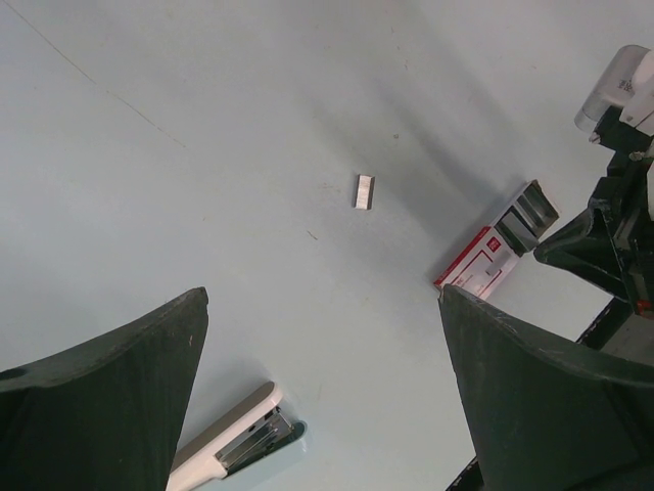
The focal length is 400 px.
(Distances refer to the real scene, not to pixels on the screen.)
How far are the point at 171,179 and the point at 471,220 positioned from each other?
0.24m

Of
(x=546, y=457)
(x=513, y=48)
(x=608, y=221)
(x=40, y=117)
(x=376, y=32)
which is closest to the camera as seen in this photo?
(x=546, y=457)

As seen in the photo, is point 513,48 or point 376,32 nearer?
point 376,32

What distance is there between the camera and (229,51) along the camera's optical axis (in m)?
0.30

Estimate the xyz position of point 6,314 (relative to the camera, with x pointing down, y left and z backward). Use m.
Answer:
(0.044, 0.219, -0.267)

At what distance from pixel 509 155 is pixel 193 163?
0.26 metres

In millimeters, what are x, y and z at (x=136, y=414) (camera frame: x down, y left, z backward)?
(39, 46, -93)

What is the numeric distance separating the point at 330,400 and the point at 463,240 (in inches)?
6.68

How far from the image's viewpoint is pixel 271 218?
30.3cm

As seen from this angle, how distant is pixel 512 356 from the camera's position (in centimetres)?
9.7

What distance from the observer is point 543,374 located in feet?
0.28

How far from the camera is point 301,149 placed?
1.012 ft

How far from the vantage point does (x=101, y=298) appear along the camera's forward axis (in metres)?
0.28

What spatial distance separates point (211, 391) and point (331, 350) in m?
0.10

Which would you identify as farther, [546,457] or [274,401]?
[274,401]

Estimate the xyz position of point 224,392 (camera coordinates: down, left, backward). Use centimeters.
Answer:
(10.7, 7.9, -29.6)

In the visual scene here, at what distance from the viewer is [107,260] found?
0.919 ft

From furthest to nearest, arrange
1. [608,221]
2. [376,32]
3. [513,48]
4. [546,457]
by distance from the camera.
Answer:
[513,48] > [376,32] > [608,221] > [546,457]

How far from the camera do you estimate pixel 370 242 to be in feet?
1.05

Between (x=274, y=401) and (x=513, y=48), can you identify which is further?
(x=513, y=48)

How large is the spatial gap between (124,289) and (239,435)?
13.1cm

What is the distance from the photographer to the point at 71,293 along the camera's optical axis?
27.5 centimetres

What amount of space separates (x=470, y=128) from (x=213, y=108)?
0.21 m
